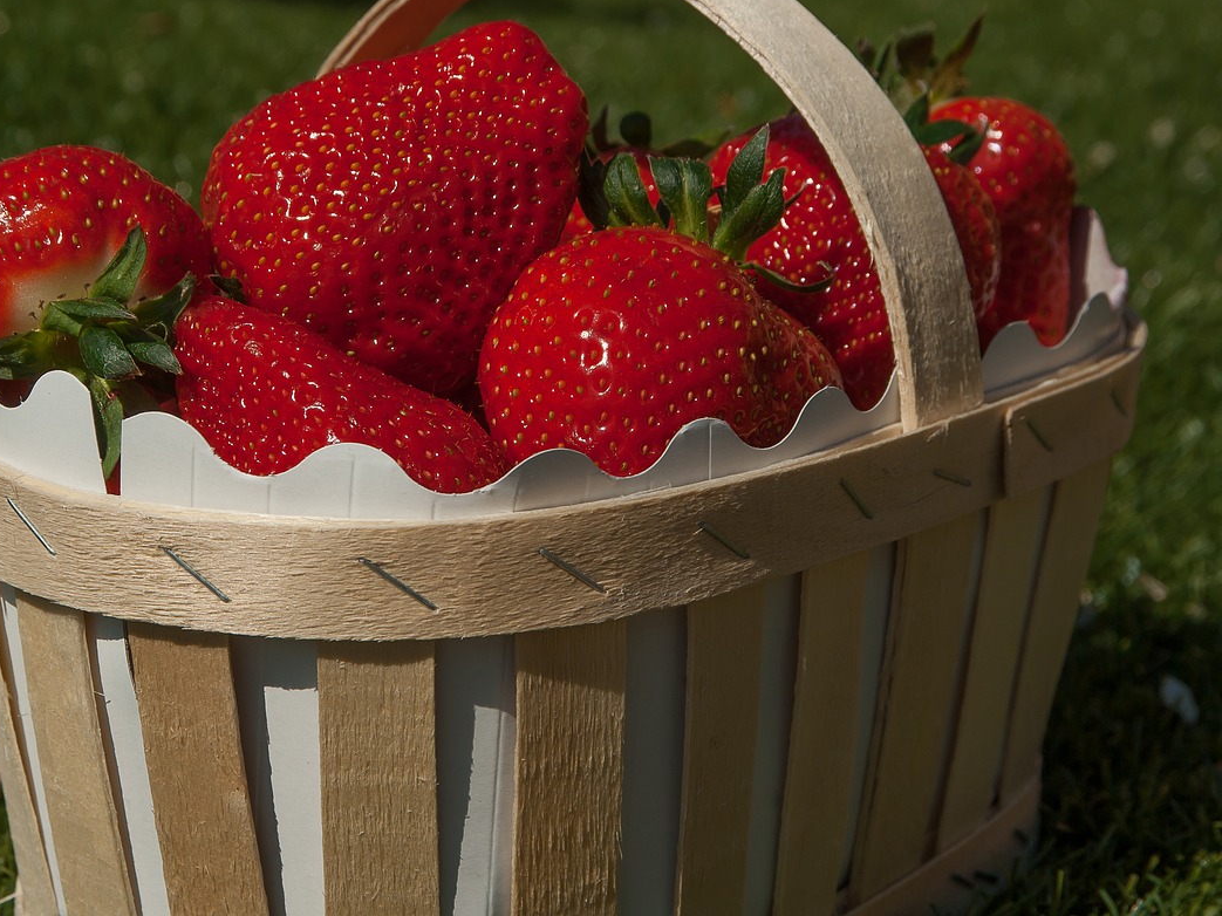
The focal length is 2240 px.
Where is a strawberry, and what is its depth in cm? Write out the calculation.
Location: (401, 196)
Edge pixels: (245, 292), (580, 90)
Span in pixels = sqrt((580 - 245)^2 + (292 - 90)^2) = 391 px
Real span: about 6.0 cm
Distance = focal length * real span / span in pixels = 2240 * 6.0 / 391 = 34.4 cm
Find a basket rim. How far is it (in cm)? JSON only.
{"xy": [514, 547], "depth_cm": 29.8}
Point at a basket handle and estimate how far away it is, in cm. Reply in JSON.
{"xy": [813, 95], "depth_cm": 32.3}
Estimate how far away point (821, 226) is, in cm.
35.5
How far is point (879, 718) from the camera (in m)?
0.35
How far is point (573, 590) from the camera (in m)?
0.30
